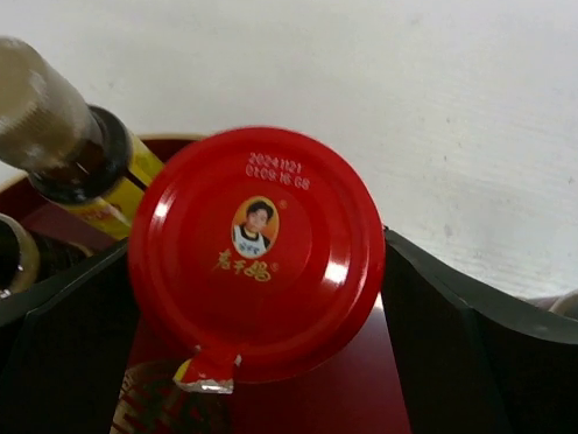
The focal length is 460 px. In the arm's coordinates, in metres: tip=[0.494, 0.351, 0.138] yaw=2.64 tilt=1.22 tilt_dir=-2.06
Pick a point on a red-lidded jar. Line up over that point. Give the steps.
Red-lidded jar: pixel (256, 245)
Where the gripper would land: (260, 244)
Offset right in the picture: about 0.002 m
Offset up in the picture: about -0.008 m
Picture right, in the arm's axes = (cos(yaw), sin(yaw)) = (cos(2.64), sin(2.64)) = (-0.877, 0.481)
Picture up, in the arm's axes = (-sin(yaw), cos(yaw)) = (-0.481, -0.877)
Move = offset right * picture right + offset up * picture up = 0.002 * (-0.877, 0.481) + (-0.008) * (-0.481, -0.877) = (0.002, 0.008) m
Goal = tip + move = (0.494, 0.351) + (0.002, 0.008) = (0.496, 0.359) m
Length of the move = sqrt(0.002^2 + 0.008^2) = 0.008 m
Already lined up (within 0.02 m)? 0.008 < 0.02, so yes
